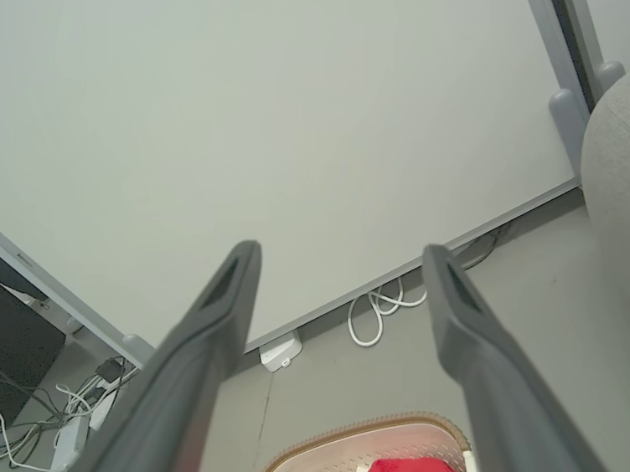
[request] Compared with the point at [128, 6], is the basket seen at [358, 432] farther from the camera?
[reply] no
[request] I need the actual distance from the basket seen at [358, 432] to the point at [347, 212], not the on-screen one. Reply in plain English.
[reply] The actual distance between the basket seen at [358, 432] and the point at [347, 212] is close to 36.8 cm.
[request] How much farther into the scene does the point at [17, 293] lie than the point at [276, 360]? Reply in plain English.
[reply] The distance from the camera to the point at [17, 293] minus the distance to the point at [276, 360] comes out to 110.4 cm.
